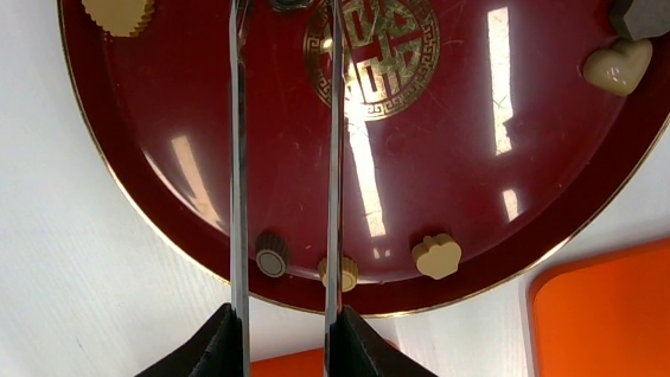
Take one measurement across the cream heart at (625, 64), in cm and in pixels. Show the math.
Actual span ~ 2.5 cm
Opposite edges: (598, 51), (644, 74)
Apparent span = sqrt((644 - 598)**2 + (74 - 51)**2) = 51 px
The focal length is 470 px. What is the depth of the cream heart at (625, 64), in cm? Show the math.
Distance = focal length * actual span / apparent span = 470 * 2.5 / 51 = 23.0 cm
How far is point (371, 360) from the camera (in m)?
0.096
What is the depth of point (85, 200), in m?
0.288
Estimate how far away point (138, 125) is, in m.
0.261
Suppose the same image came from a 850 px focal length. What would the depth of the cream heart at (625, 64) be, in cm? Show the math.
Distance = focal length * actual span / apparent span = 850 * 2.5 / 51 = 41.7 cm
